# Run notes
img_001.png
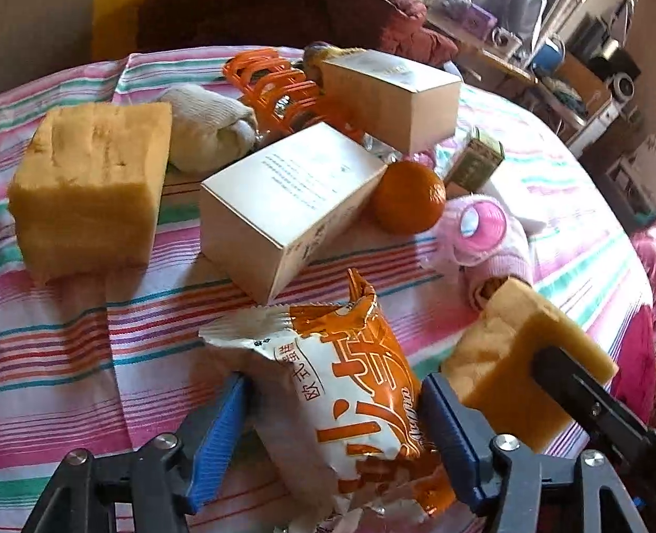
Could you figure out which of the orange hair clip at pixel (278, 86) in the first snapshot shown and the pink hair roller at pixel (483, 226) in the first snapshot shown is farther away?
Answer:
The orange hair clip.
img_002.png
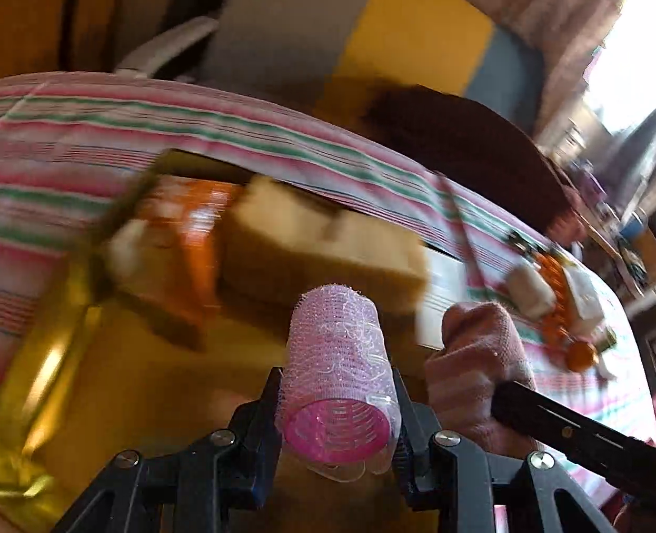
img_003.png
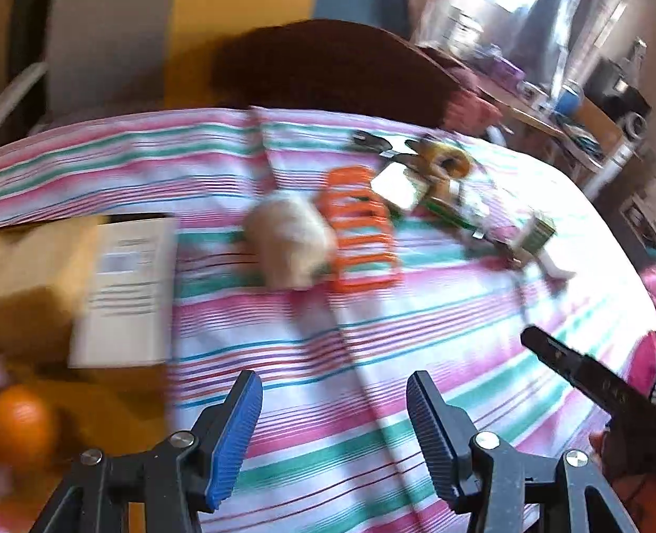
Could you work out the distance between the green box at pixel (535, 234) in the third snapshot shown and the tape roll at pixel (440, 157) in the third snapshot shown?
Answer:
14.3 centimetres.
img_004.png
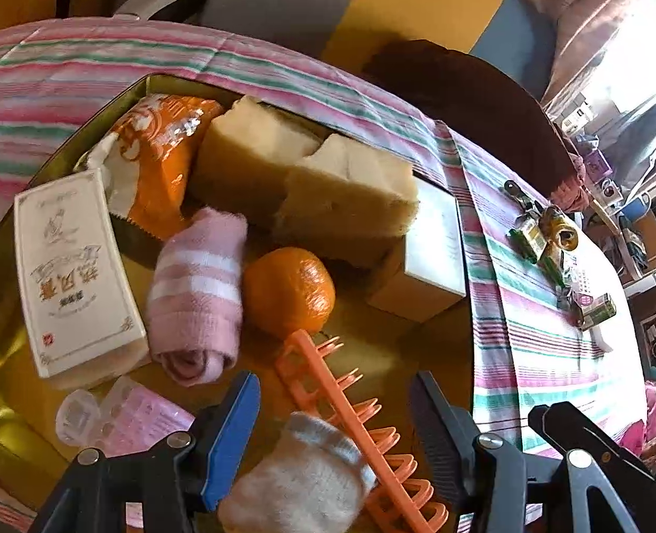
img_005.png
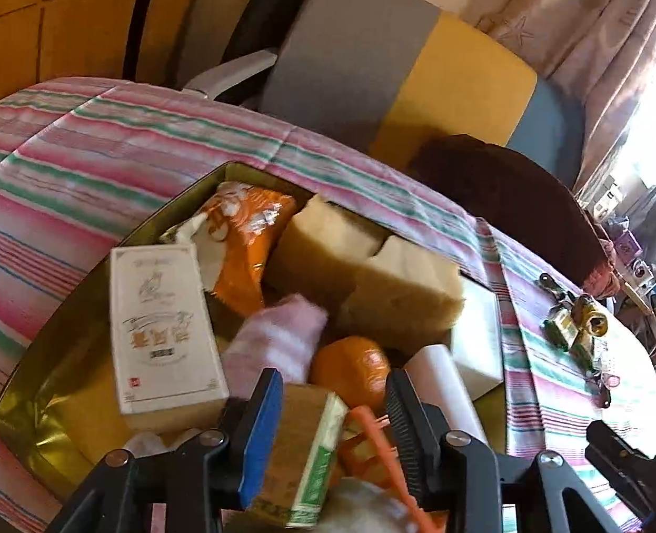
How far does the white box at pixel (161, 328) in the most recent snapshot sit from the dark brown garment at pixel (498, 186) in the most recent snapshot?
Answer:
83.8 centimetres.
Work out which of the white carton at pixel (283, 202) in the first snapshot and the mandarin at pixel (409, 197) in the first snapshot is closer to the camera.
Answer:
The white carton.
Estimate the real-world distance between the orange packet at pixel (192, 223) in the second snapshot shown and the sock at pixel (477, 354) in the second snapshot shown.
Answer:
16.8 centimetres.
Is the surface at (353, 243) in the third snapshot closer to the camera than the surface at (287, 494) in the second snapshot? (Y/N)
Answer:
N.
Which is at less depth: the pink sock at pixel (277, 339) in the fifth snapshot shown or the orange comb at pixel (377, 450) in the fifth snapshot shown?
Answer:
The orange comb.
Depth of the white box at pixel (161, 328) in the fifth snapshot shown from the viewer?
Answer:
13.8 centimetres.
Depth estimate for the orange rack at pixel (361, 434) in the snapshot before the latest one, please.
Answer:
12.6 centimetres.
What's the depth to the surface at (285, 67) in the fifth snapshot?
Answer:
83.0 centimetres.
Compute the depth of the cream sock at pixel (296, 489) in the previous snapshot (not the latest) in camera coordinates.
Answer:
11.1 centimetres.
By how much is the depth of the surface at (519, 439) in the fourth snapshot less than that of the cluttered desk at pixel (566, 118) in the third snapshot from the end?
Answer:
116.8 centimetres.
